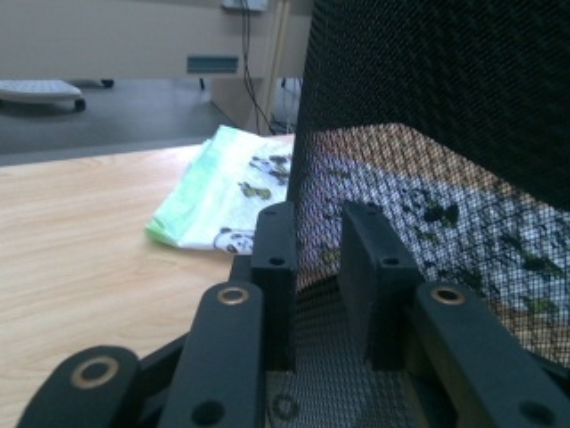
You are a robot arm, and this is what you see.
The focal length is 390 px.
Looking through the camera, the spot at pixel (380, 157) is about 12cm away.
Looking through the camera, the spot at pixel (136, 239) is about 32cm away.
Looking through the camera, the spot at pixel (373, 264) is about 8cm away.
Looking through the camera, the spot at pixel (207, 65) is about 146cm away.
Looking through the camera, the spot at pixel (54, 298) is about 26cm away.
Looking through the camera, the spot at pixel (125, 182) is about 38cm away.
